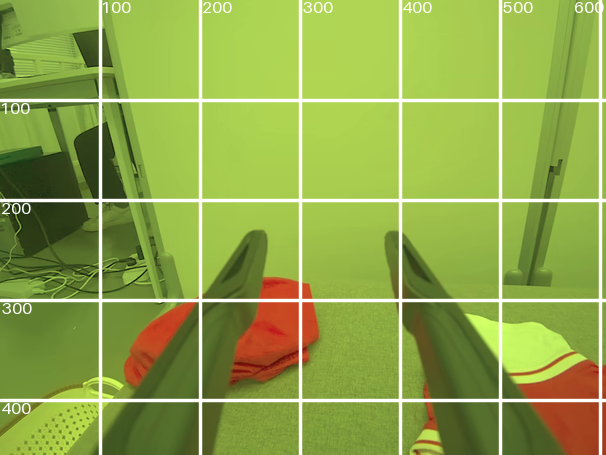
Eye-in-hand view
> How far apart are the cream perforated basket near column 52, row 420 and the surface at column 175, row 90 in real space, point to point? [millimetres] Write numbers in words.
Seven hundred fifty-nine millimetres
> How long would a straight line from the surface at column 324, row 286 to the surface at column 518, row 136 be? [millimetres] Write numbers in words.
Five hundred sixteen millimetres
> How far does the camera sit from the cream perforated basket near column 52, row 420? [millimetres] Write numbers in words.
Six hundred forty-seven millimetres
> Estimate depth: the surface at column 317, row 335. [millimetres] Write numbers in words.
Three hundred seventy-one millimetres
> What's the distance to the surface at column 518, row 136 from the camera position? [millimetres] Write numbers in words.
Five hundred ninety-seven millimetres
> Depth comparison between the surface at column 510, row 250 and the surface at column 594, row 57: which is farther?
The surface at column 510, row 250
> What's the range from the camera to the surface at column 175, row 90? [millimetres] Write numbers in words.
Seven hundred seventy-nine millimetres
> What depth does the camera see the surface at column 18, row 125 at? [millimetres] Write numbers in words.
Two thousand seven hundred two millimetres
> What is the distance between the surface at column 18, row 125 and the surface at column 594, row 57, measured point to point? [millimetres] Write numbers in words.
Three thousand seven hundred fifteen millimetres
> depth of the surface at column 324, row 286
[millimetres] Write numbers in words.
Five hundred six millimetres
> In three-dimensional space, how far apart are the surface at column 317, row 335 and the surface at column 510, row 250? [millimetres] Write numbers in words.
Five hundred seventy-seven millimetres
